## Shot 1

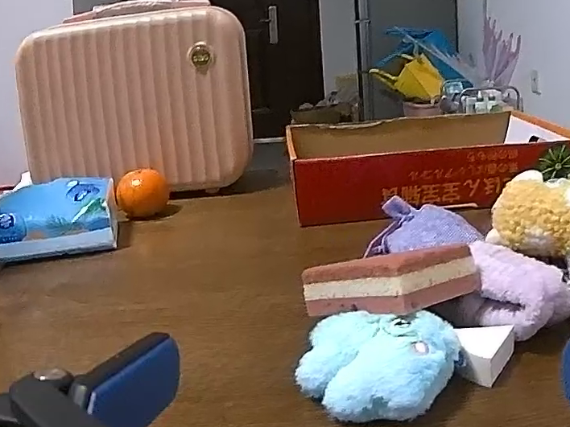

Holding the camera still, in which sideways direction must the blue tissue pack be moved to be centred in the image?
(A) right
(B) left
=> A
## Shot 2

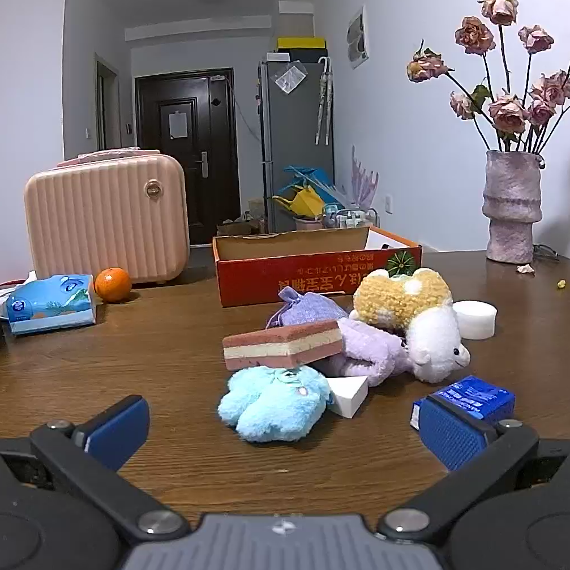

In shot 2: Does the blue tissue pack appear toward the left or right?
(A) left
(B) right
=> B
